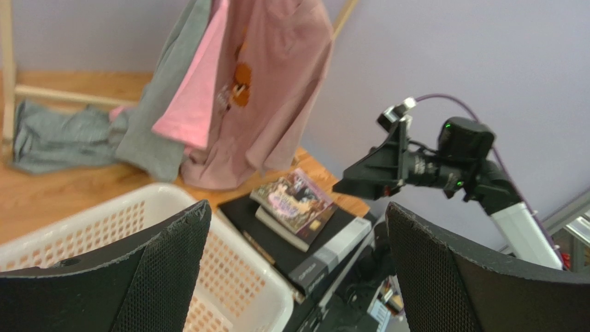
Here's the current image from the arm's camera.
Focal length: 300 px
<question>How much left-right adjustment before the fingers are lined up with the bright pink shirt at 197,90? [centimeters] Answer in JSON. Count right as positive.</question>
<answer>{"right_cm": -15.2}</answer>
<question>How deep is the bright pink shirt at 197,90 relative to the fingertips, in the gripper's pointing direction? [centimeters] Answer in JSON.</question>
<answer>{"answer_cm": 28.9}</answer>
